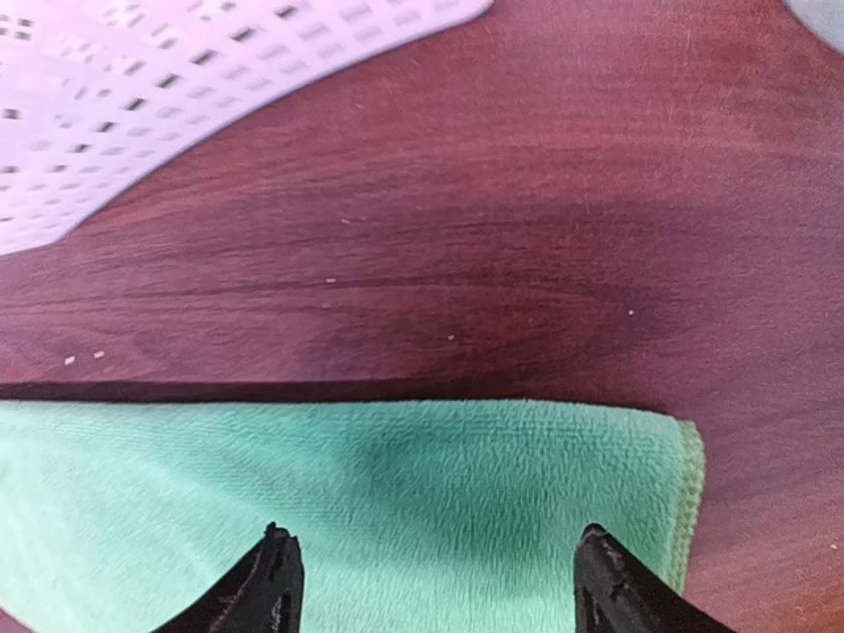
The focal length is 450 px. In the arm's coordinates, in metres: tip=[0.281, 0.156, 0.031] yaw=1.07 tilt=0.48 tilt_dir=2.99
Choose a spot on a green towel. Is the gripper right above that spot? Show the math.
Green towel: at (438, 514)
Spot straight below the gripper: (450, 515)
Gap right in the image ≈ -0.004 m
Gap up in the image ≈ 0.000 m
Image right, in the arm's axes = (cos(yaw), sin(yaw)) = (cos(1.07), sin(1.07)) = (0.480, 0.877)
Image up, in the arm's axes = (-sin(yaw), cos(yaw)) = (-0.877, 0.480)
Move = gap right × image right + gap up × image up = -0.004 × (0.480, 0.877) + 0.000 × (-0.877, 0.480) = (-0.002, -0.004) m
Target = tip + move = (0.281, 0.156) + (-0.002, -0.004) = (0.279, 0.152) m
Distance to move = √((-0.002)² + (-0.004)²) = 0.004 m
Lined up (within 0.02 m)? 0.004 < 0.02, so yes
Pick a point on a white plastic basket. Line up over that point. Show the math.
White plastic basket: at (115, 85)
Spot straight below the gripper: (450, 515)
Gap right in the image ≈ -0.058 m
Gap up in the image ≈ 0.103 m
Image right, in the arm's axes = (cos(yaw), sin(yaw)) = (cos(1.07), sin(1.07)) = (0.480, 0.877)
Image up, in the arm's axes = (-sin(yaw), cos(yaw)) = (-0.877, 0.480)
Move = gap right × image right + gap up × image up = -0.058 × (0.480, 0.877) + 0.103 × (-0.877, 0.480) = (-0.118, -0.001) m
Target = tip + move = (0.281, 0.156) + (-0.118, -0.001) = (0.163, 0.155) m
Distance to move = √((-0.118)² + (-0.001)²) = 0.118 m
Lined up already (within 0.02 m)? 0.118 ≥ 0.02, so no
